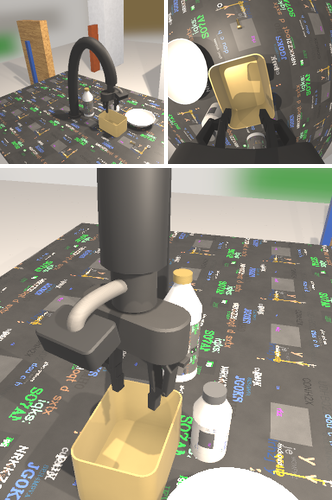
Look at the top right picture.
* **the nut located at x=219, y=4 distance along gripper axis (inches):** 4.1
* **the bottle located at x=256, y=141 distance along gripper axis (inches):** 2.9
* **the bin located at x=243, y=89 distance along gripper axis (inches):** 4.3
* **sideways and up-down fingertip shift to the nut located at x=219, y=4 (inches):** left by 2.7, up by 9.3
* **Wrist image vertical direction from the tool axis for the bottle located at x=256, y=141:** down
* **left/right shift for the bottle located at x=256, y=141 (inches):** right by 1.6
